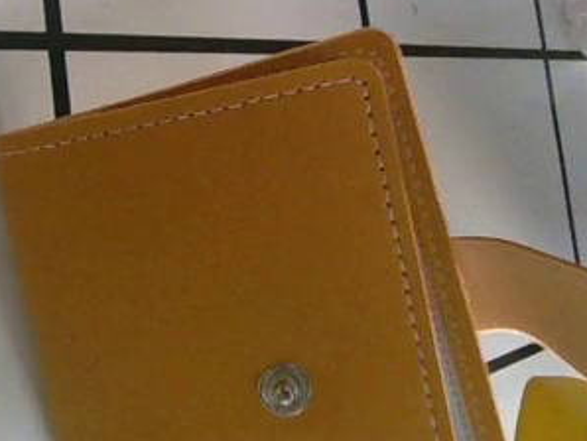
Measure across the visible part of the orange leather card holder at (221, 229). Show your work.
Physical span ≈ 7.9 cm
Edges: (52, 413), (462, 301)
Span in pixels = √((462 - 52)² + (413 - 301)²) = 425 px
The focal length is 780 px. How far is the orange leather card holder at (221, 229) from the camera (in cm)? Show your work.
Distance = focal length · physical span / span in pixels = 780 · 7.9 / 425 = 14.5 cm
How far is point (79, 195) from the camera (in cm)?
13.9
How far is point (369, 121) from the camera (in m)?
0.13
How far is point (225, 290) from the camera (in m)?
0.13
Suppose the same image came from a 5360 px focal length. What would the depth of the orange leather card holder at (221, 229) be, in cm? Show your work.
Distance = focal length · physical span / span in pixels = 5360 · 7.9 / 425 = 99.6 cm
